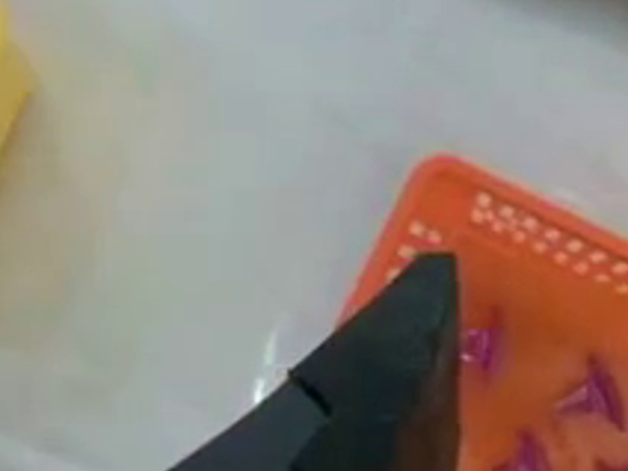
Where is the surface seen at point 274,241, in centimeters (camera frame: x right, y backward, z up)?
(-1.1, -31.6, -0.1)

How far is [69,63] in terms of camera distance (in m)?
0.328

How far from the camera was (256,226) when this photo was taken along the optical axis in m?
0.317

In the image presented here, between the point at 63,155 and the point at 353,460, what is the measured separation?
0.278 m

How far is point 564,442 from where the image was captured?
0.297 metres

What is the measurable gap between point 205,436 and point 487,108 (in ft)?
0.446

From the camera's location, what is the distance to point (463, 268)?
0.992 feet

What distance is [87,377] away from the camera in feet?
1.062

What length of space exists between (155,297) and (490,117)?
121 millimetres

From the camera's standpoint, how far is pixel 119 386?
0.322 metres

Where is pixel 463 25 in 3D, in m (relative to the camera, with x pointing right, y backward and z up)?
(0.049, -0.307, 0.069)

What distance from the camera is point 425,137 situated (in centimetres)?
30.9

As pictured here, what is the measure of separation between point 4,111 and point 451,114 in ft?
0.447

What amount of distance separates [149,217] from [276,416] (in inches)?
10.07

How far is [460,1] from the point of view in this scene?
0.307 meters

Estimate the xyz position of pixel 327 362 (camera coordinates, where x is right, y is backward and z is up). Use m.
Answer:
(0.001, -0.080, -0.010)

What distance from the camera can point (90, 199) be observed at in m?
0.325

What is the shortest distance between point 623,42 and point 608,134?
0.101ft
